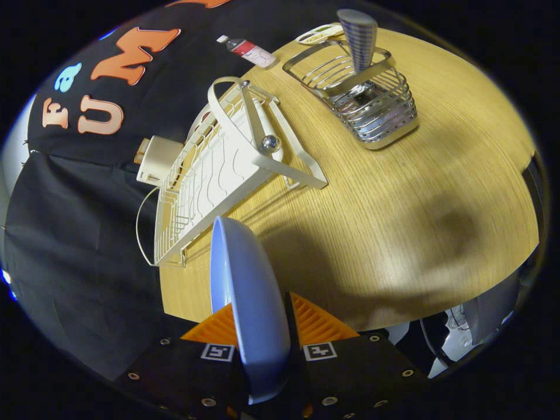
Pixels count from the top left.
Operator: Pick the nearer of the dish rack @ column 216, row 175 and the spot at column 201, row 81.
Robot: the dish rack @ column 216, row 175
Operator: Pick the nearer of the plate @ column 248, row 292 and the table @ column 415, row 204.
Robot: the plate
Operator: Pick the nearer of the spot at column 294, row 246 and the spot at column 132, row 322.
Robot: the spot at column 294, row 246
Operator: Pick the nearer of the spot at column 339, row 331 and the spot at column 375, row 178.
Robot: the spot at column 339, row 331
